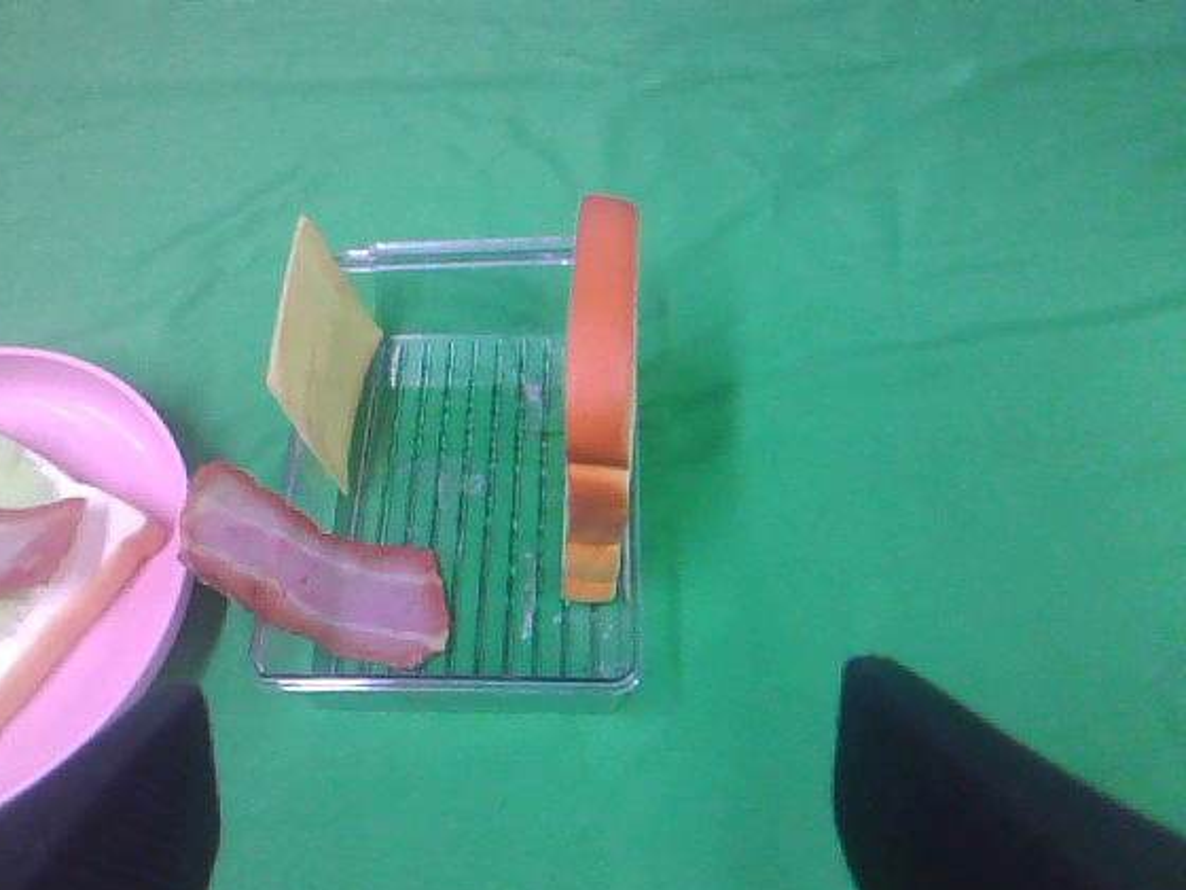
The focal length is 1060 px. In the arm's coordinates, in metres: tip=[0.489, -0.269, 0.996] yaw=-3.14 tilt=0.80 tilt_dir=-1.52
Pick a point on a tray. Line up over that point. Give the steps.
Tray: at (458, 435)
Going straight down, the gripper lands at: (525, 888)
Gap right in the image ≈ -0.026 m
Gap up in the image ≈ 0.178 m
Image right, in the arm's axes = (cos(yaw), sin(yaw)) = (cos(-3.14), sin(-3.14)) = (-1.000, -0.002)
Image up, in the arm's axes = (-sin(yaw), cos(yaw)) = (0.002, -1.000)
Move = gap right × image right + gap up × image up = -0.026 × (-1.000, -0.002) + 0.178 × (0.002, -1.000) = (0.026, -0.178) m
Goal = tip + move = (0.489, -0.269) + (0.026, -0.178) = (0.515, -0.447) m
Distance to move = √(0.026² + (-0.178)²) = 0.180 m
Lined up already (within 0.02 m)? 0.180 ≥ 0.02, so no
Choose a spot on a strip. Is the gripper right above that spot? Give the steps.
Strip: at (369, 602)
Going straight down, the gripper lands at: (525, 888)
Gap right in the image ≈ -0.056 m
Gap up in the image ≈ 0.096 m
Image right, in the arm's axes = (cos(yaw), sin(yaw)) = (cos(-3.14), sin(-3.14)) = (-1.000, -0.002)
Image up, in the arm's axes = (-sin(yaw), cos(yaw)) = (0.002, -1.000)
Move = gap right × image right + gap up × image up = -0.056 × (-1.000, -0.002) + 0.096 × (0.002, -1.000) = (0.056, -0.096) m
Goal = tip + move = (0.489, -0.269) + (0.056, -0.096) = (0.545, -0.365) m
Distance to move = √(0.056² + (-0.096)²) = 0.111 m
Lined up (within 0.02 m)? 0.111 ≥ 0.02, so no
